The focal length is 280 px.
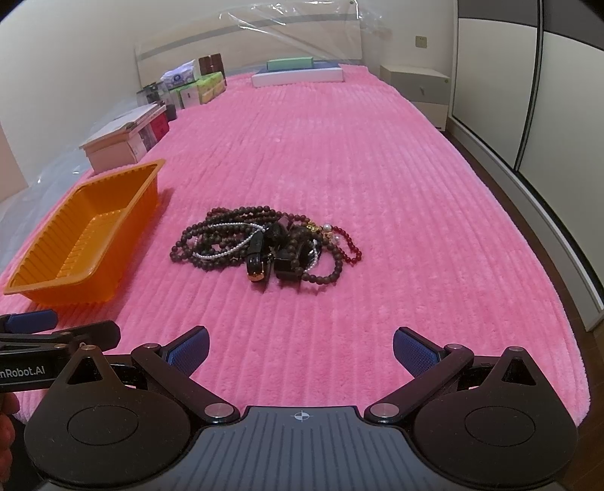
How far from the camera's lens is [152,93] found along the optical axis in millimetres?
705

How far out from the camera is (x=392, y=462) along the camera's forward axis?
0.133ft

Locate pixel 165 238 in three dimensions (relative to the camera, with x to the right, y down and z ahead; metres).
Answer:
(-0.185, -0.030, 0.351)

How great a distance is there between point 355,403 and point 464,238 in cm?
24.0

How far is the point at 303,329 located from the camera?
0.245 m

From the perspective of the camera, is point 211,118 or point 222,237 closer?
point 222,237

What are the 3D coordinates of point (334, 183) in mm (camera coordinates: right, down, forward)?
(49, -116, 405)

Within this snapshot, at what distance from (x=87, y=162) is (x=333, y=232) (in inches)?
34.32

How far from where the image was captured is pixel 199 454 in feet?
0.137

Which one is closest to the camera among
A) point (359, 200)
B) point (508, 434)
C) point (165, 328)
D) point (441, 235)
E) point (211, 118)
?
point (508, 434)

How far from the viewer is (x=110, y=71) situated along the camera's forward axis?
117.1 centimetres

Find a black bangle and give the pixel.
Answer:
[258, 265]

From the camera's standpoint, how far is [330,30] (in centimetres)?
133.3

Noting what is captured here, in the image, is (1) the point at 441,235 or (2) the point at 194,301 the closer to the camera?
(2) the point at 194,301

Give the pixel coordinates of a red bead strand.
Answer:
(350, 244)

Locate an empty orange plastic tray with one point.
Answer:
(22, 281)

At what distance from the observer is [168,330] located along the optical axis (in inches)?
9.83

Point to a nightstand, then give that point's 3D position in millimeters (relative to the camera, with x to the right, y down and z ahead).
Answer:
(415, 90), at (717, -1067, 1419)

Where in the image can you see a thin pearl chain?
[230, 241]

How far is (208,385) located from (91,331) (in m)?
0.109

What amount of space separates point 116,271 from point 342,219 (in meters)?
0.289

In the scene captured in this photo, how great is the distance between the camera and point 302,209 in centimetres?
36.5
